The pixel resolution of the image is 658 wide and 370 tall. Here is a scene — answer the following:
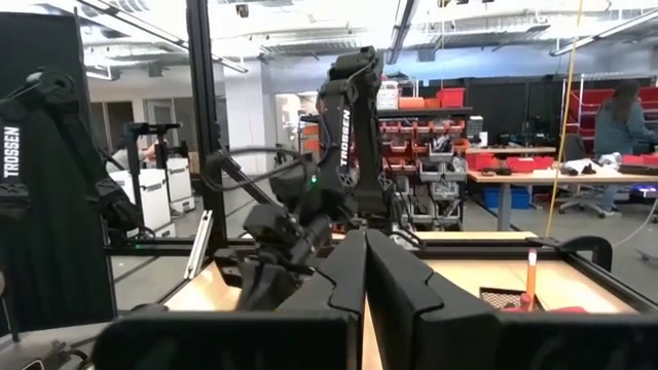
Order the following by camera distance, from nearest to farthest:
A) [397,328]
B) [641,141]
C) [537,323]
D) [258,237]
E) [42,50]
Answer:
[537,323], [397,328], [258,237], [42,50], [641,141]

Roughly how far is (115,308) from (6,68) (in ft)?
4.552

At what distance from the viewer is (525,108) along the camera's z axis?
13.459 feet

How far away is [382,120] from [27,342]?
96.59 inches

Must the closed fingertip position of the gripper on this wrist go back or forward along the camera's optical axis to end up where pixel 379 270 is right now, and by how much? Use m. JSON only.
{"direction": "back", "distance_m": 0.029}

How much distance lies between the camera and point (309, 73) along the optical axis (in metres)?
4.705

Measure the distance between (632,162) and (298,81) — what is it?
3774mm

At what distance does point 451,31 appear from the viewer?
14.062 ft

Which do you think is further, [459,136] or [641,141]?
[641,141]

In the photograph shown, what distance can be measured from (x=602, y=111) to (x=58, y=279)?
4.807m

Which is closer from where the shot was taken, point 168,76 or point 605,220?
point 605,220

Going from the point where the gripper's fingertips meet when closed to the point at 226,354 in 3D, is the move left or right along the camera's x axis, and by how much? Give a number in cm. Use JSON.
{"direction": "left", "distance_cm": 2.1}

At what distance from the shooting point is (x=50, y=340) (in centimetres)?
184.1

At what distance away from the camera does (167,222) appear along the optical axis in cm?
339.5

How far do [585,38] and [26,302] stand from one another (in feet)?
19.785

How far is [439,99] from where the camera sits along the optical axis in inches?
87.99

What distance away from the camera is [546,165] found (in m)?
2.223

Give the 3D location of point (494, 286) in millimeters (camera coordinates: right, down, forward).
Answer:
(280, 170, 564)

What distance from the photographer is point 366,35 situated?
4586 millimetres

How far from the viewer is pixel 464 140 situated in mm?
2184

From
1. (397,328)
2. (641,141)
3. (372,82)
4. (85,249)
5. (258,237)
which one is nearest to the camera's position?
(397,328)

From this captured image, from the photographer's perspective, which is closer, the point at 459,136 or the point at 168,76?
the point at 459,136

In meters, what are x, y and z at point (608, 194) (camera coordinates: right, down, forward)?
(3.050, 0.087, 3.602)

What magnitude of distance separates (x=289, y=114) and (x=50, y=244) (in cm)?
328.9

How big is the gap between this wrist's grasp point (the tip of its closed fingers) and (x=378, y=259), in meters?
0.027

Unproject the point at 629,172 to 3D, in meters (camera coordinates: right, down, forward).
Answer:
(1.892, -0.093, 2.074)

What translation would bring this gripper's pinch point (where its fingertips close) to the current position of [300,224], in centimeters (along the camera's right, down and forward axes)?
(-4.9, 3.2, 33.2)
